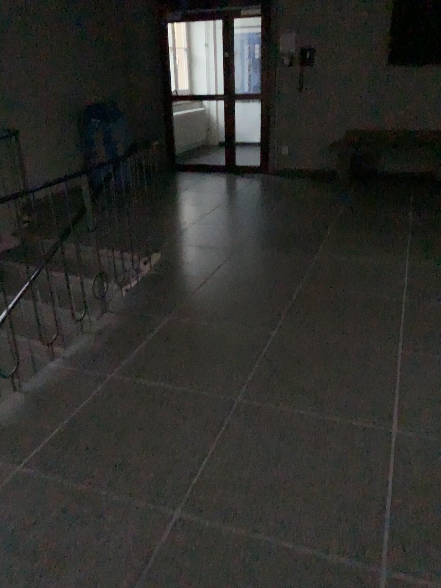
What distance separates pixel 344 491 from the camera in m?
1.76

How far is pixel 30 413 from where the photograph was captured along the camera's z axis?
225 centimetres

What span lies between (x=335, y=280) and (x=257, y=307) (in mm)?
729

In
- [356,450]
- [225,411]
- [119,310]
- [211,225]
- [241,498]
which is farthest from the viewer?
[211,225]

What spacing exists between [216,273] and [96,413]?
1716 millimetres

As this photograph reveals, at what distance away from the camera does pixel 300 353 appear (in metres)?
2.64

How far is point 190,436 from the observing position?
206 centimetres

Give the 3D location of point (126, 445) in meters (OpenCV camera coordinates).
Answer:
(-0.39, 0.65, 2.02)

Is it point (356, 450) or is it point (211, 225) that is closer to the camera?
point (356, 450)

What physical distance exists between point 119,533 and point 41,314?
2.42 meters

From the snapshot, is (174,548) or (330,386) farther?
(330,386)

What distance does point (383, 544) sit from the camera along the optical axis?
1.55 meters

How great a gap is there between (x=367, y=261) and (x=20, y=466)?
9.43ft

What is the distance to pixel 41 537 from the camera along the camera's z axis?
1.63 m

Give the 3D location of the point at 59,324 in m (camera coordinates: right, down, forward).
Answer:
(-1.19, 0.27, 3.63)

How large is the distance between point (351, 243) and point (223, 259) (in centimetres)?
116

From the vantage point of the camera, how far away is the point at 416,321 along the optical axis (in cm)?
294

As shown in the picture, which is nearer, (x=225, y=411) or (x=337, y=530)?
(x=337, y=530)

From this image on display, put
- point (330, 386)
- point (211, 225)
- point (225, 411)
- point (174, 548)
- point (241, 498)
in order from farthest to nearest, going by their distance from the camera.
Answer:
1. point (211, 225)
2. point (330, 386)
3. point (225, 411)
4. point (241, 498)
5. point (174, 548)

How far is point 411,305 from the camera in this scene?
3.13 meters

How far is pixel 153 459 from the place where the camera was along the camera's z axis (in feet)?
6.37

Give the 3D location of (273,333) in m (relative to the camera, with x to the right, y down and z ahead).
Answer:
(0.31, 0.27, 2.85)

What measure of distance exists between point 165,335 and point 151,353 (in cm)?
20
